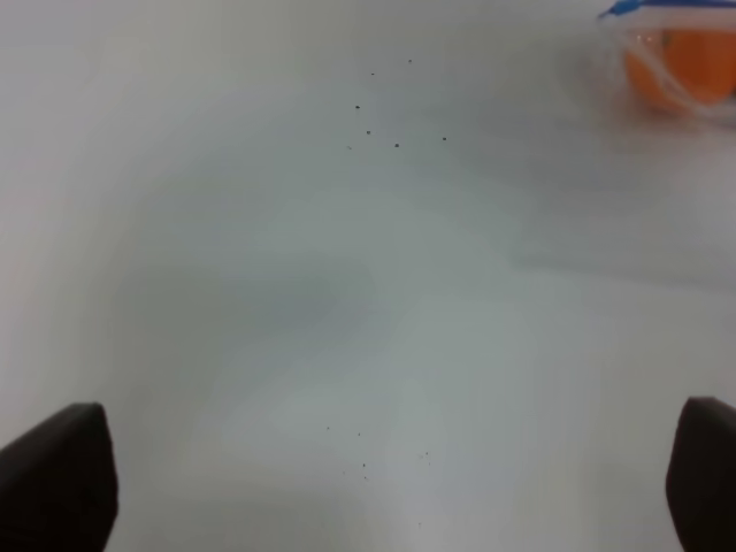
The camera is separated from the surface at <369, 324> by 15.8 inches.
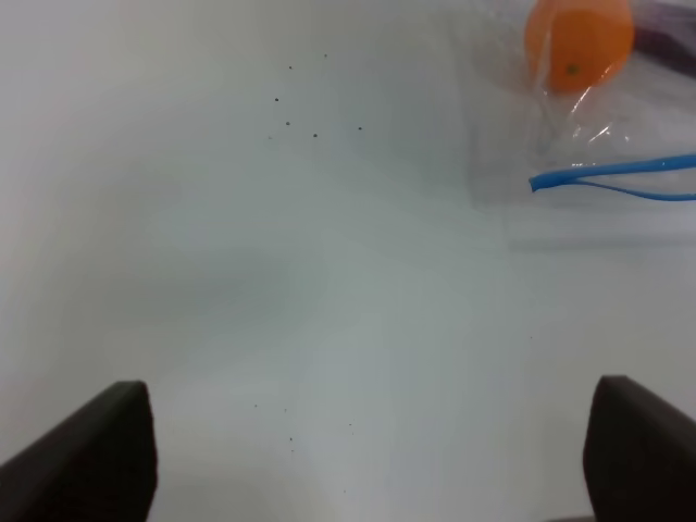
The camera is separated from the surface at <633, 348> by 14.8 inches.
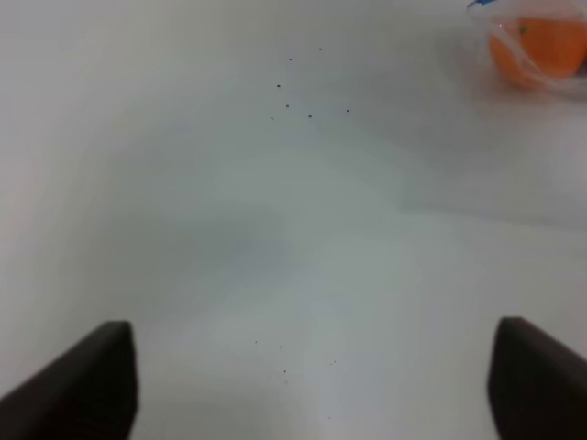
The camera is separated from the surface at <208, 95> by 19.5 inches.
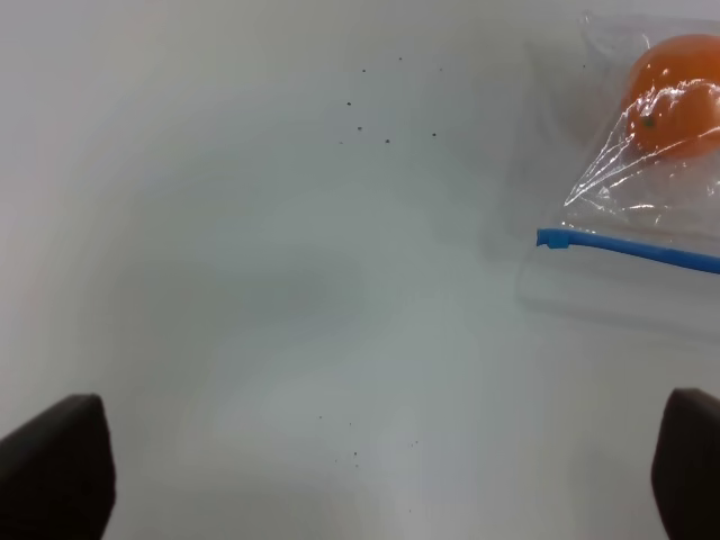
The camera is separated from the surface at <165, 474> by 14.2 inches.
